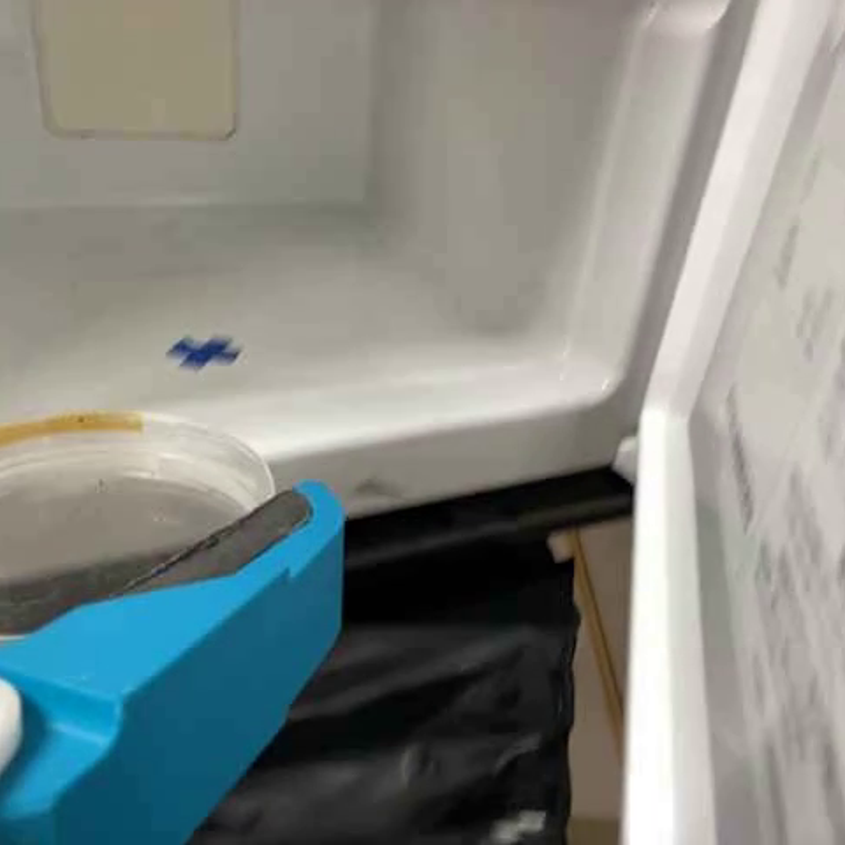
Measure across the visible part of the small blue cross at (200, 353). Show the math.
Actual size ≈ 2.7 cm
Edge pixels: (168, 353), (240, 353)
Size in the image = 240 - 168 = 72 px
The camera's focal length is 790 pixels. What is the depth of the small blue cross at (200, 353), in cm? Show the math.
Distance from the camera = focal length * actual size / size in the image = 790 * 2.7 / 72 = 29.6 cm
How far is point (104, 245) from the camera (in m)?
0.389
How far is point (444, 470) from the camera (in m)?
0.291
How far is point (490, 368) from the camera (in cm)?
32.1
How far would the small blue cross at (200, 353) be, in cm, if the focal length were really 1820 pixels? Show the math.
Distance from the camera = focal length * actual size / size in the image = 1820 * 2.7 / 72 = 68.2 cm
